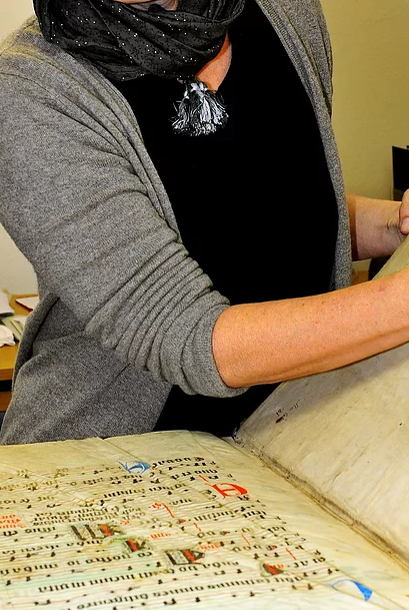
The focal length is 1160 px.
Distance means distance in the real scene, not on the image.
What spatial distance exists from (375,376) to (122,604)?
15.2 inches

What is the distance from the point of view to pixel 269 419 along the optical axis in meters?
1.11

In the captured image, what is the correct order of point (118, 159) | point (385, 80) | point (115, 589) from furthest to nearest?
point (385, 80) > point (118, 159) > point (115, 589)

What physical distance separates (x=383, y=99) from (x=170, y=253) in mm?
1974

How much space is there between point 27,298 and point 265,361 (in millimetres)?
1666

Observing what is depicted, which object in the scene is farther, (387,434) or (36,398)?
(36,398)

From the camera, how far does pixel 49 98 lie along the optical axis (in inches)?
43.9

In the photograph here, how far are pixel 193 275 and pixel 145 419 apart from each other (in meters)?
0.22

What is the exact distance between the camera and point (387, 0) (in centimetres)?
284

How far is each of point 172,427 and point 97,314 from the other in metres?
0.20

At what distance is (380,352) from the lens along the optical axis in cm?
99

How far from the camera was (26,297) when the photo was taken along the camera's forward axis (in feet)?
8.57

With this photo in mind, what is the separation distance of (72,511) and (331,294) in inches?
11.3

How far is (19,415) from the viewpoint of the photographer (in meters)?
1.28

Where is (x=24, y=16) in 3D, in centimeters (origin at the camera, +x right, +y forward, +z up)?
(-40, 262, 65)

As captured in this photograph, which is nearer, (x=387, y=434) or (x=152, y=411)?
(x=387, y=434)

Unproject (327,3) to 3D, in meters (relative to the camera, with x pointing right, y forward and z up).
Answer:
(0.30, 2.81, 0.73)

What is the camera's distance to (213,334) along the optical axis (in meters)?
1.01

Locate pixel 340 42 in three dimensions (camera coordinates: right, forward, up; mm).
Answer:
(335, 2837, 646)

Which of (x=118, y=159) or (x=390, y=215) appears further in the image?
(x=390, y=215)

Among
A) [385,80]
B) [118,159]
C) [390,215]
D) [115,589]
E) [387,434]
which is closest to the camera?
[115,589]

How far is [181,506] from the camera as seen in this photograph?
2.83 ft

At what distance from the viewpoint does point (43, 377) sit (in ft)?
4.15
